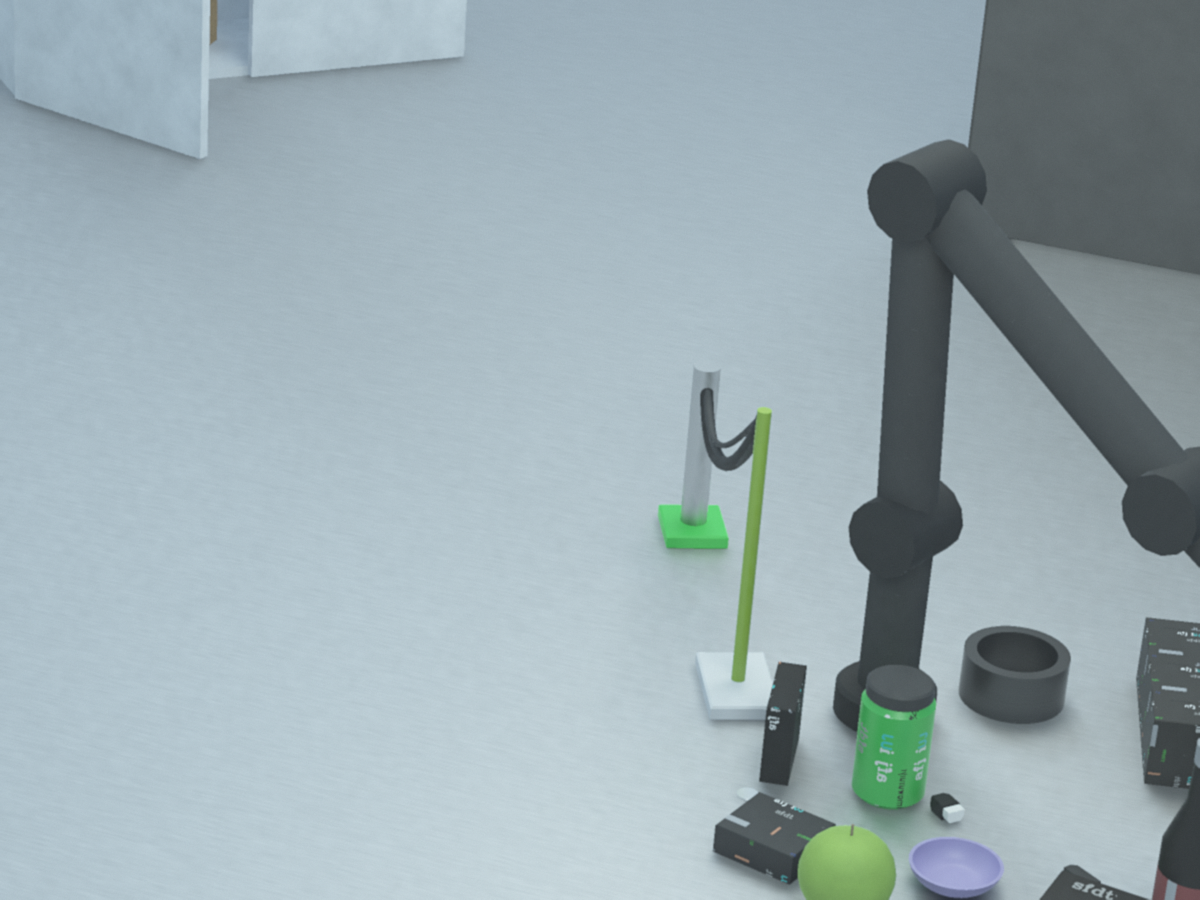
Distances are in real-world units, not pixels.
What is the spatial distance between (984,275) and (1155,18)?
48.95 inches

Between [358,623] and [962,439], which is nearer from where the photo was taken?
[358,623]

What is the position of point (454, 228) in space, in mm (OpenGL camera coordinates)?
(-176, 267, -4095)

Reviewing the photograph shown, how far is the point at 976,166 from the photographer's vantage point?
9.538ft

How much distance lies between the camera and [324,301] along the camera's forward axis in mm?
3876

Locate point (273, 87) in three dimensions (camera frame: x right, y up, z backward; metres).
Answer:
(-0.431, 0.479, -4.486)

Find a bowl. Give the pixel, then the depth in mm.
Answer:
(955,866), 2896 mm

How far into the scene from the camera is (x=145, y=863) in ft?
9.266

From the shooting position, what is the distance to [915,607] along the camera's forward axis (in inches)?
120.05

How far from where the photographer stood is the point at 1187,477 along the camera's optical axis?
279.9 cm

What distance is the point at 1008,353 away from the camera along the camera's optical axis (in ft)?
12.714

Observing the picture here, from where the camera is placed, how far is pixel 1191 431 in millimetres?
3721

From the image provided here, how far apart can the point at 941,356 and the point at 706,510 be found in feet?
1.679

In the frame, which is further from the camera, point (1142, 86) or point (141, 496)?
point (1142, 86)

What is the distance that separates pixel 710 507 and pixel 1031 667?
413mm

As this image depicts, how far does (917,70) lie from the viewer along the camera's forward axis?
185.74 inches

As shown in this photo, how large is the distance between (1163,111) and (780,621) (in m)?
1.086
